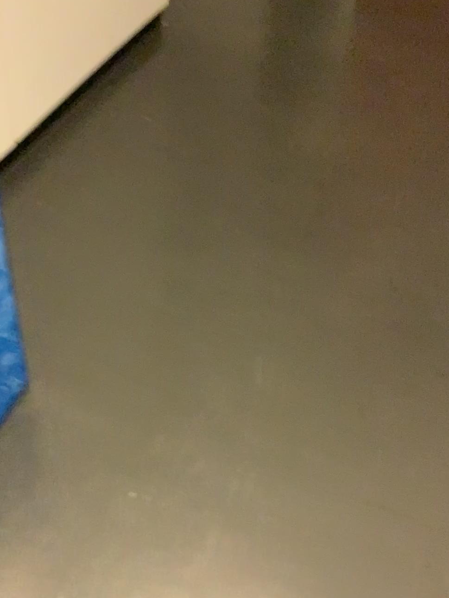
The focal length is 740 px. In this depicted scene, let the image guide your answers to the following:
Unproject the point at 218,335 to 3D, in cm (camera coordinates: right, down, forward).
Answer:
(-2, 9, 188)

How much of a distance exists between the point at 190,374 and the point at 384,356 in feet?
1.63

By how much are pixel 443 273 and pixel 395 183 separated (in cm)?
46

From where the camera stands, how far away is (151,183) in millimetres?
2363

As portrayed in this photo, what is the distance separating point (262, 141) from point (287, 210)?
405 millimetres

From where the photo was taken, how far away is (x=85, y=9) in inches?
99.3

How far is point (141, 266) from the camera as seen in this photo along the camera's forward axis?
205 centimetres

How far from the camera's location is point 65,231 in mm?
2142

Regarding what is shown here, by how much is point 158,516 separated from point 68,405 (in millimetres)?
353

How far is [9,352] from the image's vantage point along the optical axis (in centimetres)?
156

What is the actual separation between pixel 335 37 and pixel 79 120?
1.31 metres

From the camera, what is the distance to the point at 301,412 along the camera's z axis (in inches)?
67.5

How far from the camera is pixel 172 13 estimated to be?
11.1 ft

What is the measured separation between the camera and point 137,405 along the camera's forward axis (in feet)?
5.53

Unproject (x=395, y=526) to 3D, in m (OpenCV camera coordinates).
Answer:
(0.35, 0.47, 1.51)

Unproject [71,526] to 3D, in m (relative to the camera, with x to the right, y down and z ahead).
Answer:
(-0.30, 0.45, 1.44)

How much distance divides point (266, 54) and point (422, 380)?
1812 millimetres

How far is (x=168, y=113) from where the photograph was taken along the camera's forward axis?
270 centimetres
